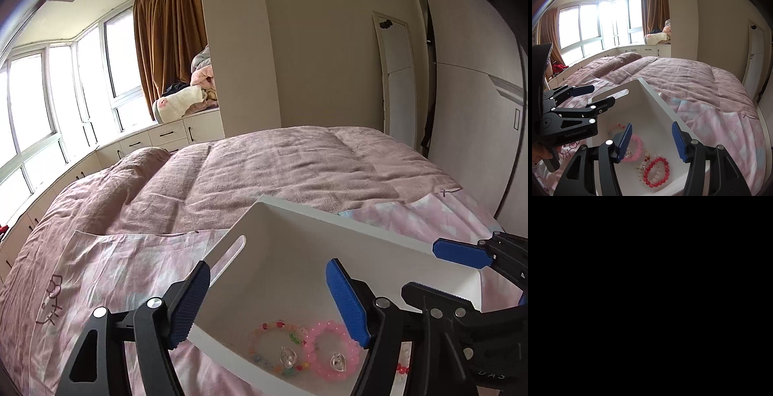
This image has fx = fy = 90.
Prompt: how far the spot at <612, 80> from the small gold charm at <647, 155>
Report lengths in inches. No need to be exact. Leave out the unit.
Response: 17

Prompt: how far the spot at <593, 46> from the pink bed at <720, 128>
Report lengths in inches. No need to be exact. Leave out the unit.
Response: 114

Prompt: how far the spot at <581, 113> from the spot at <694, 94>
Report lengths in inches. No need to be exact. Leave out the unit.
Response: 14

